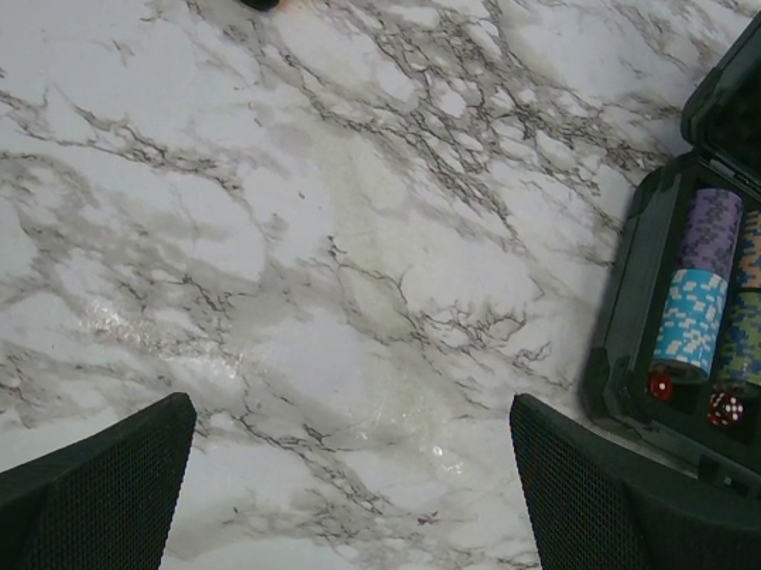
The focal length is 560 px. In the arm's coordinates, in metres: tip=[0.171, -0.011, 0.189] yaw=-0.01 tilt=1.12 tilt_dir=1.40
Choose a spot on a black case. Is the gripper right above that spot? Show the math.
Black case: pixel (753, 122)
Going straight down, the gripper lands at: (266, 435)
Error right in the image ≈ 0.341 m
Error up in the image ≈ 0.231 m
Image right, in the arm's axes = (cos(yaw), sin(yaw)) = (cos(-0.01), sin(-0.01)) = (1.000, -0.010)
Image up, in the arm's axes = (-sin(yaw), cos(yaw)) = (0.010, 1.000)
Move = error right × image right + error up × image up = 0.341 × (1.000, -0.010) + 0.231 × (0.010, 1.000) = (0.343, 0.228) m
New position = tip + move = (0.171, -0.011) + (0.343, 0.228) = (0.514, 0.217) m
Length of the move = √(0.343² + 0.228²) = 0.412 m
Lined up (within 0.02 m)? 0.412 ≥ 0.02, so no
